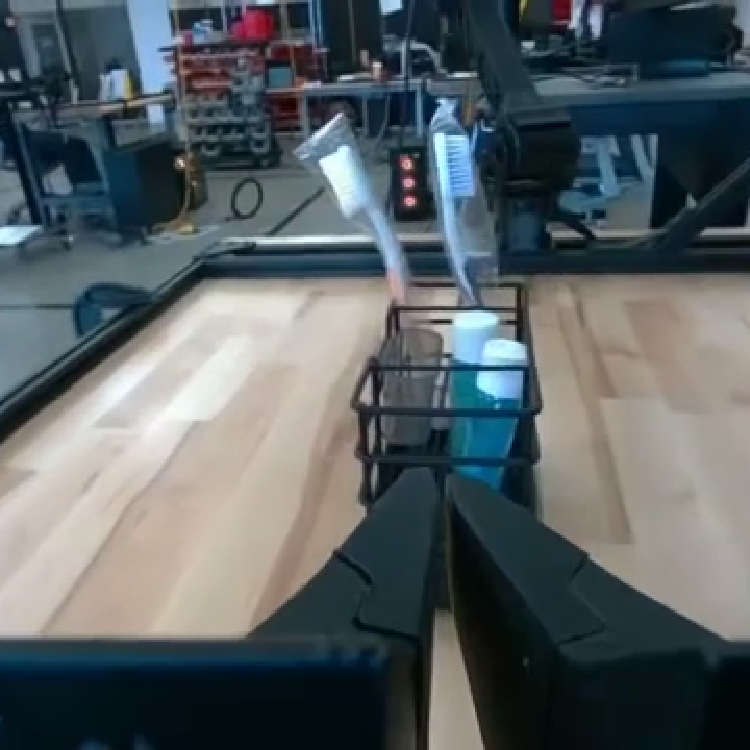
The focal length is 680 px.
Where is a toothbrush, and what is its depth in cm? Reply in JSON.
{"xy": [340, 165], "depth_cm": 31.7}
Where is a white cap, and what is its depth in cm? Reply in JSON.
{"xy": [476, 326], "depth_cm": 33.3}
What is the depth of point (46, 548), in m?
0.353
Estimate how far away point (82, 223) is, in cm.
380.0
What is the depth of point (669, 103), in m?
1.019
